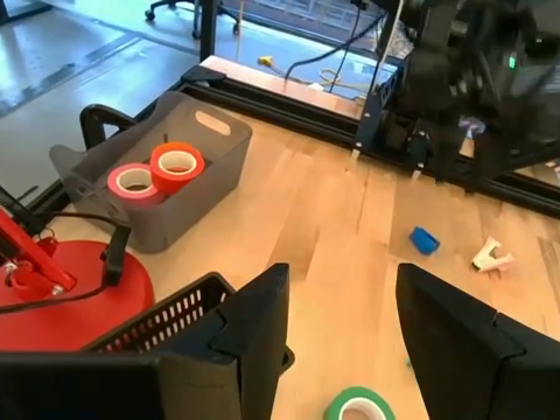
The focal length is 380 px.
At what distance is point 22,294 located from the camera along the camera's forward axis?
1.076ft

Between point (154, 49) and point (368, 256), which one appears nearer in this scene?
point (368, 256)

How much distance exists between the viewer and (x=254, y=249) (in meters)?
0.456

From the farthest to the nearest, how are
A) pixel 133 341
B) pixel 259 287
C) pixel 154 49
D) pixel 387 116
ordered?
pixel 154 49, pixel 387 116, pixel 133 341, pixel 259 287

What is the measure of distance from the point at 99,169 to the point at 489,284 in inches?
20.42

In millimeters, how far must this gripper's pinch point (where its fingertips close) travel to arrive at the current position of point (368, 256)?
384

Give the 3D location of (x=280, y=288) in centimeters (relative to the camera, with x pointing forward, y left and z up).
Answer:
(8.7, 0.0, -1.8)

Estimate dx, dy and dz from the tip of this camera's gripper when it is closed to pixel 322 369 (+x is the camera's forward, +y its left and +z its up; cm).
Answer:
(25.4, -2.4, -13.5)

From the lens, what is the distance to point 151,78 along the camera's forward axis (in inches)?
93.27

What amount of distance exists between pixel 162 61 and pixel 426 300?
277.6cm

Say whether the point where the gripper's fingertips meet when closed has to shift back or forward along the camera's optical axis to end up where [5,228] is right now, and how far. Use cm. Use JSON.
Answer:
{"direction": "forward", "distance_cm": 16.8}

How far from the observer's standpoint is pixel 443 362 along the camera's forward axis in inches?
2.90

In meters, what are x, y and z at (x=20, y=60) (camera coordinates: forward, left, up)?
(2.263, 1.482, 0.859)

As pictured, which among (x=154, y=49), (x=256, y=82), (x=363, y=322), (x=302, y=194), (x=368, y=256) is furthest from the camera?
(x=154, y=49)

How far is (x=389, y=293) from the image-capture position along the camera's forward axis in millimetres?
440

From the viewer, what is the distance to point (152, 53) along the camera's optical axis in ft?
8.535

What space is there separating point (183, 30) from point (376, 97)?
2654 millimetres

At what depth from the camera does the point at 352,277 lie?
1.473 ft

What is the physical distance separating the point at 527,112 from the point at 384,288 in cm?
23.9

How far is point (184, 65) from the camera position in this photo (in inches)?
100.27

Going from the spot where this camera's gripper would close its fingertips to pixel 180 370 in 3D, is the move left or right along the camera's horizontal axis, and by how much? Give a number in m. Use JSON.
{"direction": "left", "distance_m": 0.028}

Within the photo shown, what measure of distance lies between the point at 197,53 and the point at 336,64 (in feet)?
3.435

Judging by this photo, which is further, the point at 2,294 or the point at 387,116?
the point at 387,116

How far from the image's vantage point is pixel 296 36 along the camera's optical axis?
322.0 centimetres

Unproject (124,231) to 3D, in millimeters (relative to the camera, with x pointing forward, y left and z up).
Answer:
(374, 149, -21)

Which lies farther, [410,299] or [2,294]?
[2,294]

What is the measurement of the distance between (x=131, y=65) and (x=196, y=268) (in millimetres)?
2392
